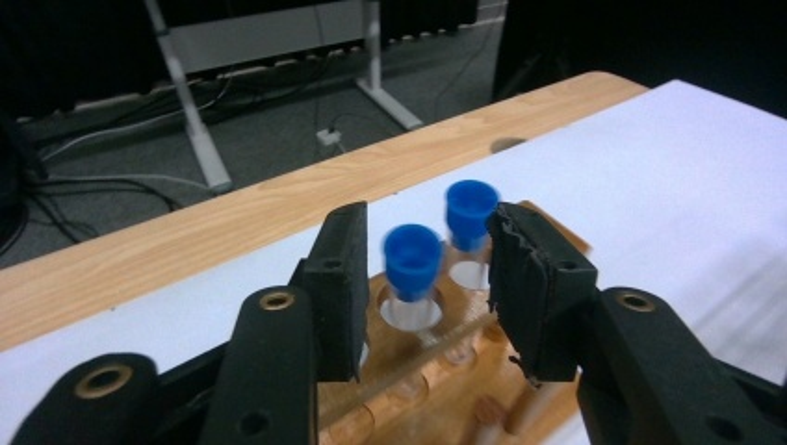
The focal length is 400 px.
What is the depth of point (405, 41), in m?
2.268
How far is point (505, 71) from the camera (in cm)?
142.2
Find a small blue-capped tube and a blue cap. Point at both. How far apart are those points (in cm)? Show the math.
Small blue-capped tube: at (411, 310), depth ≈ 12.0 cm
Blue cap: at (411, 247), depth ≈ 10.8 cm
Gap across the image ≈ 2.0 cm
Depth gap = 12.0 - 10.8 = 1.2 cm
Total distance = √(gap across the image² + depth gap²) = √(2.0² + 1.2²) = 2.3 cm
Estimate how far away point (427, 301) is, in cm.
12.1
